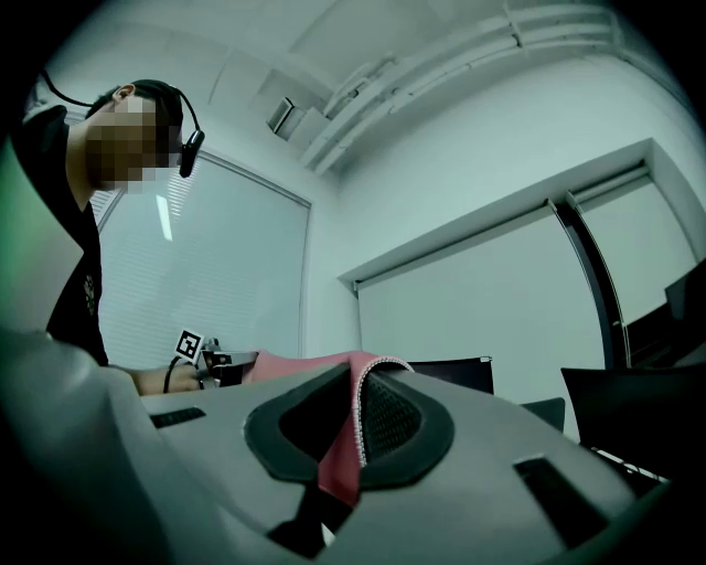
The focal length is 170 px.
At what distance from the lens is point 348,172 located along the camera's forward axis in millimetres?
1575

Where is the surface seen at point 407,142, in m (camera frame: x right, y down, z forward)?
(0.407, -1.079, 1.054)

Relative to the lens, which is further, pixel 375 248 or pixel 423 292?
pixel 375 248

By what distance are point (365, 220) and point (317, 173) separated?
2.606 feet

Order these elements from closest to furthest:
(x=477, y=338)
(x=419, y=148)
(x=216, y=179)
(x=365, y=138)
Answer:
(x=477, y=338), (x=216, y=179), (x=419, y=148), (x=365, y=138)

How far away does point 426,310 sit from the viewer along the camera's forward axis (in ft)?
2.83

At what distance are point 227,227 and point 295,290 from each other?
53.3 cm

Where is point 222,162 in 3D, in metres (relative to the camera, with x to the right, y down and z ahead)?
(-0.883, -0.781, 0.787)

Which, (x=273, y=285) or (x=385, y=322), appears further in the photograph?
(x=385, y=322)

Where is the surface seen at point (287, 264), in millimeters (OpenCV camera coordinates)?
(-423, -101, 986)

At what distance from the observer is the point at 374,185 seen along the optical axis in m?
1.20

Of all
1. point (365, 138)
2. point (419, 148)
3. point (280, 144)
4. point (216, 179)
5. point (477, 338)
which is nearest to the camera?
point (477, 338)

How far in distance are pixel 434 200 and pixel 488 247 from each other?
1.231ft

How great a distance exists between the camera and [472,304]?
0.70 m

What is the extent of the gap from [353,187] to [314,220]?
523 mm

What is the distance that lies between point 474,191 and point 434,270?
0.46 meters

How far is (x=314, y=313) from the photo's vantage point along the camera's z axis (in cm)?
100.2

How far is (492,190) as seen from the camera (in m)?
0.58

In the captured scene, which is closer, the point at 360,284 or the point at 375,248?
the point at 375,248

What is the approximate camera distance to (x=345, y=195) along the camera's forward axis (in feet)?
4.81

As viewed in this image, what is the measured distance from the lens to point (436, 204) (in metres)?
0.79

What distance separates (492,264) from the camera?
66.5 cm

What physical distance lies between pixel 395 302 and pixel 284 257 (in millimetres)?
747
